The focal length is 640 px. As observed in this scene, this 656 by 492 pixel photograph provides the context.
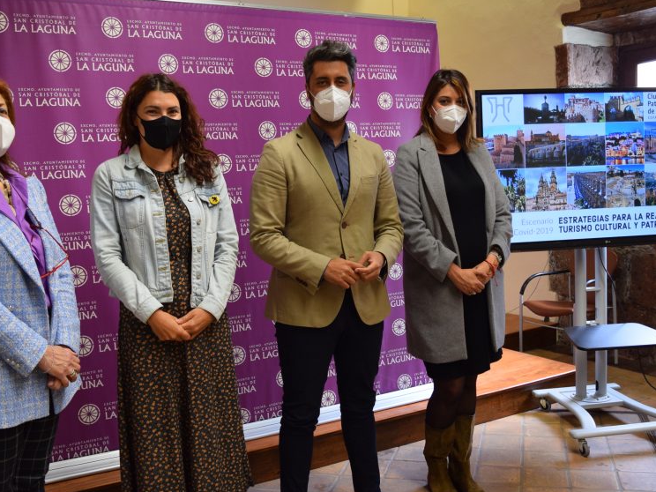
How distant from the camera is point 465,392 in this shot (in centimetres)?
262

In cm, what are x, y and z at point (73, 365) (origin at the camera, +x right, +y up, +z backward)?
(-73, -34, -182)

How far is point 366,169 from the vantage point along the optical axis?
2.37 meters

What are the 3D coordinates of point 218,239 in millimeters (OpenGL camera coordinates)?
(-389, 23, -2255)

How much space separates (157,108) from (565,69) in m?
3.56

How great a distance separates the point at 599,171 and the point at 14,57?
275 cm

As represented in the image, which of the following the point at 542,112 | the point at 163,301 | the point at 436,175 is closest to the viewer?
the point at 163,301

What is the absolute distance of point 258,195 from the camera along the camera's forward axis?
225cm

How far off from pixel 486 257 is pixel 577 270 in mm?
1197

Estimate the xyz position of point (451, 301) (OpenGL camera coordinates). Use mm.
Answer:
(470, -214, -2472)

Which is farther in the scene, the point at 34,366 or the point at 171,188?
the point at 171,188

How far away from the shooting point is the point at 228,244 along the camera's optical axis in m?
2.25

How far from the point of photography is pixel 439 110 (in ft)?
8.20

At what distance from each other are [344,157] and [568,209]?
4.71 feet

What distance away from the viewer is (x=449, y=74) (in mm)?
2514

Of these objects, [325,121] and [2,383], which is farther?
[325,121]

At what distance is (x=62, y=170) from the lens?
103 inches

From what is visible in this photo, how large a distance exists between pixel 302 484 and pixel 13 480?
37.7 inches

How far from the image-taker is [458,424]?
2625mm

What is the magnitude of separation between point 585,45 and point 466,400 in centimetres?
332

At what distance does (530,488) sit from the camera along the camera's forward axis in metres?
2.79

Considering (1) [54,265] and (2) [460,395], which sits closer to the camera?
(1) [54,265]

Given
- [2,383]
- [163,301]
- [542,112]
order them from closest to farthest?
[2,383] < [163,301] < [542,112]
